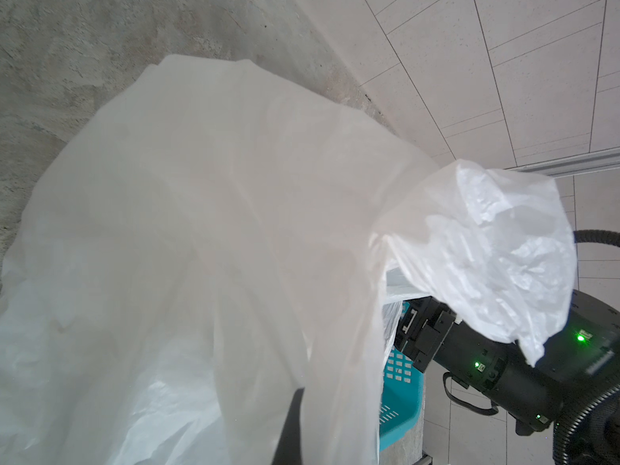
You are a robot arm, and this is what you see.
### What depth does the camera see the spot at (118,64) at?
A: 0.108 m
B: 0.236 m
B

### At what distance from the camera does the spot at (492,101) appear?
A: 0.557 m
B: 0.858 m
A

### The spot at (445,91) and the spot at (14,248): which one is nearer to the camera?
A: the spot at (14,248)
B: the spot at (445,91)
A

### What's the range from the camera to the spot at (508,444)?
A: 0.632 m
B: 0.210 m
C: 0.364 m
A

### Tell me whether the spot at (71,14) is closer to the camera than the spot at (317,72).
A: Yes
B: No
A

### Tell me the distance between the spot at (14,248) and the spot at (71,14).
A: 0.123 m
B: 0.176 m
B

